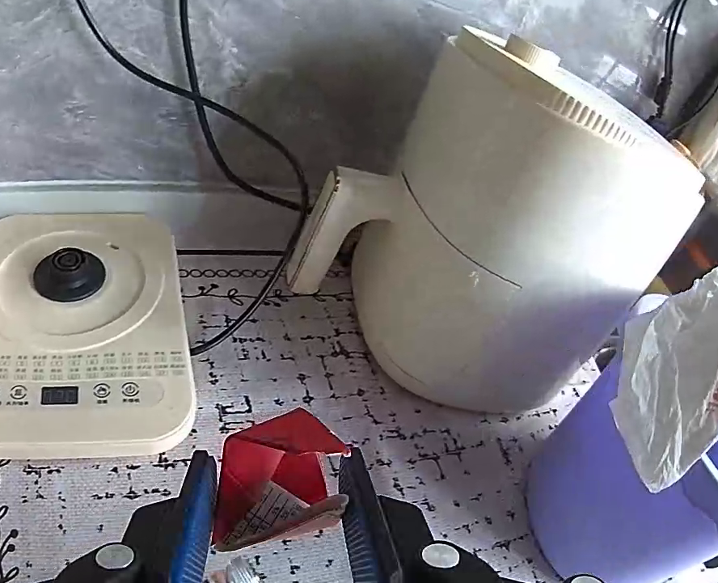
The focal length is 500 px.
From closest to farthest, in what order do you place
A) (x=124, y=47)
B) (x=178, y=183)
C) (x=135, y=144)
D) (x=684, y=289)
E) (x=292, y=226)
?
(x=124, y=47), (x=135, y=144), (x=178, y=183), (x=292, y=226), (x=684, y=289)

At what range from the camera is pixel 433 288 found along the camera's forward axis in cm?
33.7

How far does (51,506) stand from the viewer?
0.745 ft

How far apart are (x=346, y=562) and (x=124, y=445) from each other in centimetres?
15.2

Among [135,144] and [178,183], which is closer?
[135,144]

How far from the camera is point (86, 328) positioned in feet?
0.98

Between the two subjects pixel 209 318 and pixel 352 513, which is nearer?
pixel 352 513

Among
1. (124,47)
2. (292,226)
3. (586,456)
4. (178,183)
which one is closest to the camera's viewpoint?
(586,456)

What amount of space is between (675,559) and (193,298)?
1.341 feet

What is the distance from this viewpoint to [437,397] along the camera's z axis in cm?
38.0

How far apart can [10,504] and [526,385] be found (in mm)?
375

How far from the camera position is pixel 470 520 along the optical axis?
32.6 centimetres

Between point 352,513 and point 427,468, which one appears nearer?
point 352,513

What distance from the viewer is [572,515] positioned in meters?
0.29

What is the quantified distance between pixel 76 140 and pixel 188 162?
0.10m

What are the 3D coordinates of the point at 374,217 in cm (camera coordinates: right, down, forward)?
(1.2, -5.5, 37.0)

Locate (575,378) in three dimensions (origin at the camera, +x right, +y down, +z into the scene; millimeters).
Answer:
(233, 85, 490)

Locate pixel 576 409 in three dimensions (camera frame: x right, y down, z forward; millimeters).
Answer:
(165, 82, 340)

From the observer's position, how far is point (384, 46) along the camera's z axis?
39.6 cm

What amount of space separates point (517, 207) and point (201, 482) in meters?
0.24

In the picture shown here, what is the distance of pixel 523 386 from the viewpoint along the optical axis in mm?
377

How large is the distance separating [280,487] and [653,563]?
0.942 feet

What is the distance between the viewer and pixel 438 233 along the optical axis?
12.77 inches
